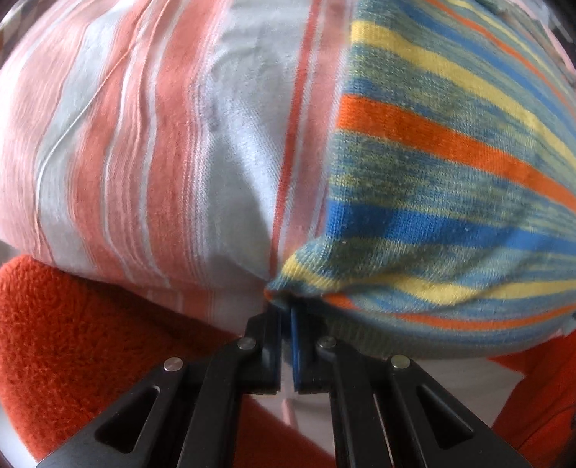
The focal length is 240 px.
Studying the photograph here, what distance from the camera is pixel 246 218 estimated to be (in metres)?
0.071

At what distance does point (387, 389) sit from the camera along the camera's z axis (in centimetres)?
5.8

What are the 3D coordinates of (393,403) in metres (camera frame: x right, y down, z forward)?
(0.032, 0.050, 0.052)

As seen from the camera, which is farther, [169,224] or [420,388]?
[169,224]

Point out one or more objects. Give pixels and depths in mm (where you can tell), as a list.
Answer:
- knit (457,154): 51 mm
- striped cloth (132,135)

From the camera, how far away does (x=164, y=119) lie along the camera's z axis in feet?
0.202

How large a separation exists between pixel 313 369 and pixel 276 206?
5.0 centimetres

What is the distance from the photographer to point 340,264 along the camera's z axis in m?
0.068

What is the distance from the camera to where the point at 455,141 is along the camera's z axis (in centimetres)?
5.1

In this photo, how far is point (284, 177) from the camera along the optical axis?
6.4cm

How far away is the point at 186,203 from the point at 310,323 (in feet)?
0.198

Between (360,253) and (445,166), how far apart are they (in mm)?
36

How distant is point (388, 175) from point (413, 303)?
0.158 ft

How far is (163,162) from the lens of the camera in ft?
0.214

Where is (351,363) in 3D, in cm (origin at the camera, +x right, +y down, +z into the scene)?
(1.9, 3.8, 6.1)

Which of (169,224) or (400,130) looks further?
(169,224)

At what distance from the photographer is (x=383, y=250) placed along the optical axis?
0.065 meters
